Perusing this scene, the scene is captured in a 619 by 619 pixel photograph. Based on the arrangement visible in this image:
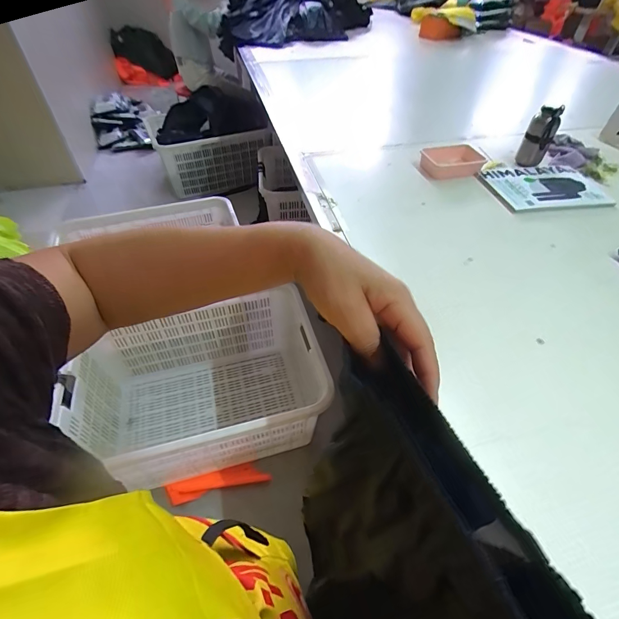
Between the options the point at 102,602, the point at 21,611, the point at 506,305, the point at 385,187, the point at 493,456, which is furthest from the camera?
the point at 385,187

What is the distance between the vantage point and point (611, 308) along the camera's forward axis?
2.287 ft

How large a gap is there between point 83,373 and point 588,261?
4.747 ft

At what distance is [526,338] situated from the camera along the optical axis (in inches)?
25.27

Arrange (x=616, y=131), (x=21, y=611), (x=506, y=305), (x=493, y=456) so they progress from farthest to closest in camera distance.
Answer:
(x=616, y=131) → (x=506, y=305) → (x=493, y=456) → (x=21, y=611)

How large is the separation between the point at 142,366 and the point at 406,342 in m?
1.376

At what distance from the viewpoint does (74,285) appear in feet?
0.866

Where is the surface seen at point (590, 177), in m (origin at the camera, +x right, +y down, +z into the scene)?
(0.865, -0.407, 1.068)

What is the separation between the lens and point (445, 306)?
69.5 centimetres

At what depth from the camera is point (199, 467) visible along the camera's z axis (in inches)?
46.37

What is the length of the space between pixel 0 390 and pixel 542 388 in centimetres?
68.7

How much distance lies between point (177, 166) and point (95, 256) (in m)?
2.119

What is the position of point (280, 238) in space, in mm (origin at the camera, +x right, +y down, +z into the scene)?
(-21, -51, 249)

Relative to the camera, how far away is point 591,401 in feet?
1.836

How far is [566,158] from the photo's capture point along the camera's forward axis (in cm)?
111.9

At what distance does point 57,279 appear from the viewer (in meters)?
0.261

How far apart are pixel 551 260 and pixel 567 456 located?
1.581 ft

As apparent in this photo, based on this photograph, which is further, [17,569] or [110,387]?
[110,387]

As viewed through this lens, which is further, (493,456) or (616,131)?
(616,131)

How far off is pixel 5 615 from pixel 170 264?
0.207 meters

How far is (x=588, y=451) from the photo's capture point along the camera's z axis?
0.511 meters

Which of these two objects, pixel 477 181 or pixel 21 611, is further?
pixel 477 181

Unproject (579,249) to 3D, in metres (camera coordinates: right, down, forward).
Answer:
(0.647, -0.143, 0.830)
